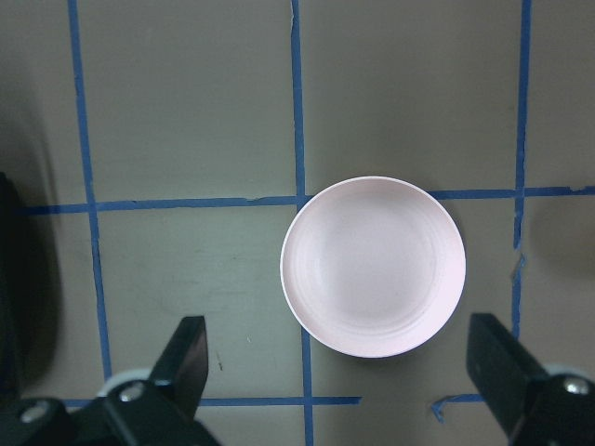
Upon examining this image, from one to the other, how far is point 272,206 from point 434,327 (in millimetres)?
222

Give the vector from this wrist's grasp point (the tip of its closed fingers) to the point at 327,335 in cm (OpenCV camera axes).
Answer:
(1.4, 9.0, 32.8)

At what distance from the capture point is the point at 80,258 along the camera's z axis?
505 mm

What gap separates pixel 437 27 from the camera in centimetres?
45.9

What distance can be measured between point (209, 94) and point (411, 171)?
0.777ft

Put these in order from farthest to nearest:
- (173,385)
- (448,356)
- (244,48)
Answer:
(448,356), (244,48), (173,385)

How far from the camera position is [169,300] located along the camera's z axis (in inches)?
19.98

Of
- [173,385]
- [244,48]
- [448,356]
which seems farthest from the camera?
[448,356]

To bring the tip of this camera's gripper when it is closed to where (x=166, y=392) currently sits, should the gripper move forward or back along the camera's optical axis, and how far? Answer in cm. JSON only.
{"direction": "back", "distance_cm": 5.0}

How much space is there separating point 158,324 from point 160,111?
24.6 cm

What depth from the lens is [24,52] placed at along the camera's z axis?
0.477 metres

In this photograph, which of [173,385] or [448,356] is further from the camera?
[448,356]

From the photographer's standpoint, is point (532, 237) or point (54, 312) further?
point (54, 312)

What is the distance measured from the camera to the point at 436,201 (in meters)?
0.481

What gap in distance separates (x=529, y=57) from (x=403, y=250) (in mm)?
245

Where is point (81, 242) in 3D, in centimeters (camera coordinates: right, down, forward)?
(-25.9, 2.4, 50.2)

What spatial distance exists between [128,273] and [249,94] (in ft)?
0.814

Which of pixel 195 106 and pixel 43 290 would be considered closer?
pixel 195 106

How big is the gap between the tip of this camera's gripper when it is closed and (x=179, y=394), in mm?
63

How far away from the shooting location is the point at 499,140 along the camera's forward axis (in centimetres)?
47.1

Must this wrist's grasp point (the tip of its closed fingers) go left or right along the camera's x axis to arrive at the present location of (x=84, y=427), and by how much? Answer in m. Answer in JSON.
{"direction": "left", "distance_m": 0.061}

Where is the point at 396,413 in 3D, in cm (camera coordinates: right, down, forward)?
(10.8, 22.7, 51.4)

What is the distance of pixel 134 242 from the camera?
50.0 centimetres

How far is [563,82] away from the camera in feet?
1.513

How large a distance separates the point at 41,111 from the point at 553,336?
63.3 centimetres

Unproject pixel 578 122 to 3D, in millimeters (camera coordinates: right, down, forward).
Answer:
(294, -107, 466)

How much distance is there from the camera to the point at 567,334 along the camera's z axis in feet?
1.621
